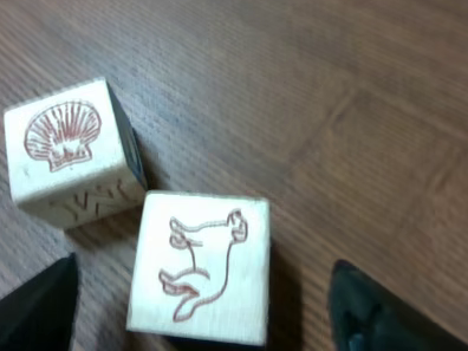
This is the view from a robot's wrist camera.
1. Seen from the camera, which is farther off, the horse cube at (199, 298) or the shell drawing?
The shell drawing
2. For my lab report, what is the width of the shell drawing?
Roughly 2.1 cm
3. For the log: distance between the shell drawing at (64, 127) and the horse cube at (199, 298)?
Roughly 5.6 cm
